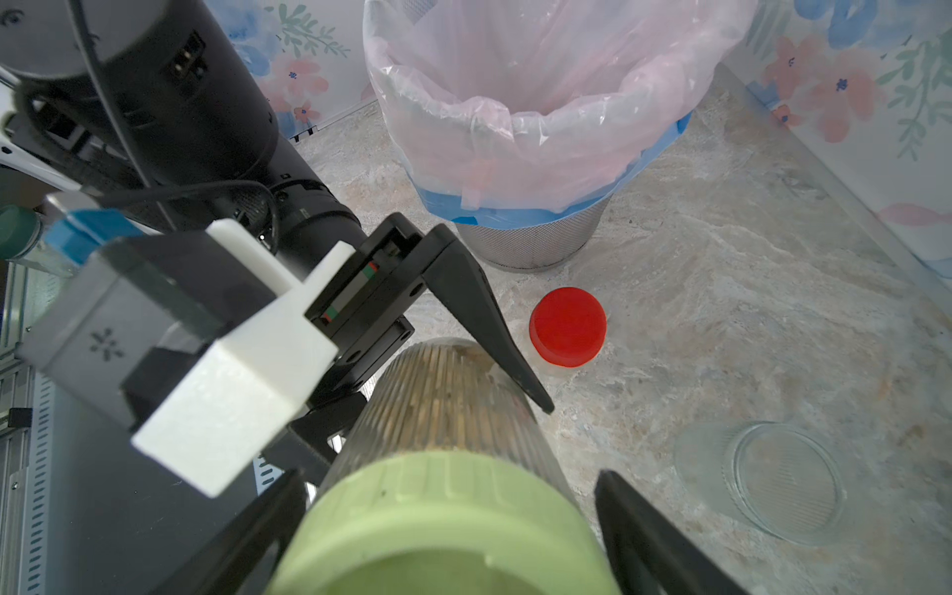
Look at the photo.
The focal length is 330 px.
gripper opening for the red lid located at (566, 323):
2.7 in.
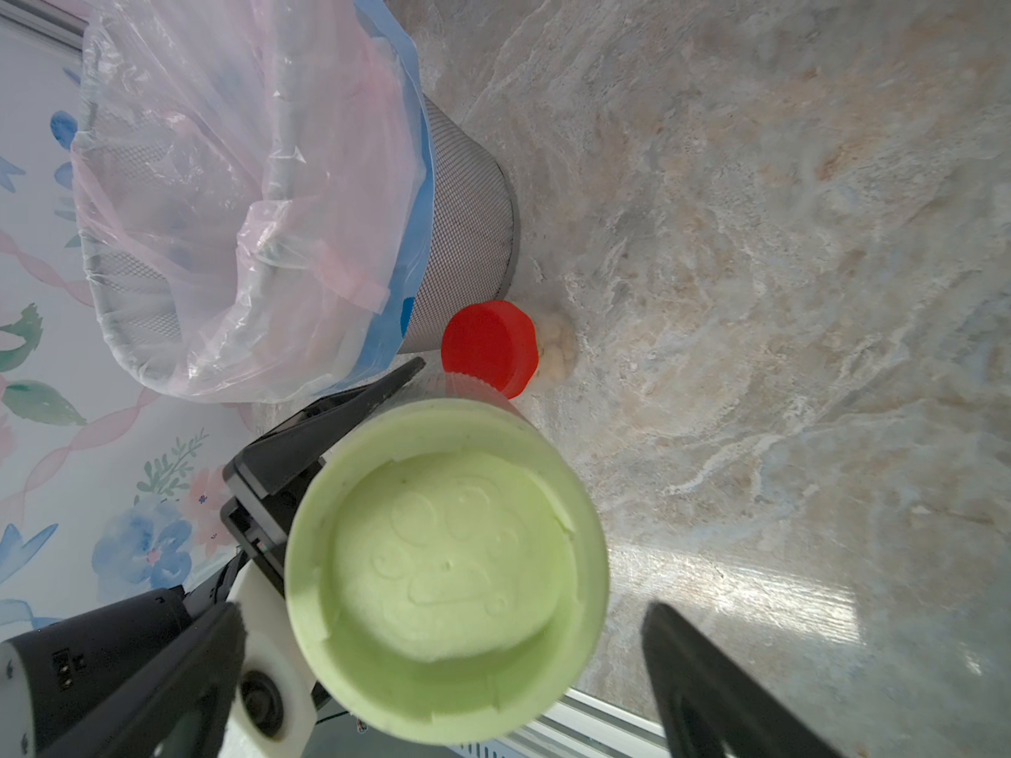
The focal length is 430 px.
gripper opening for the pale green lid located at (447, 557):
2.9 in.
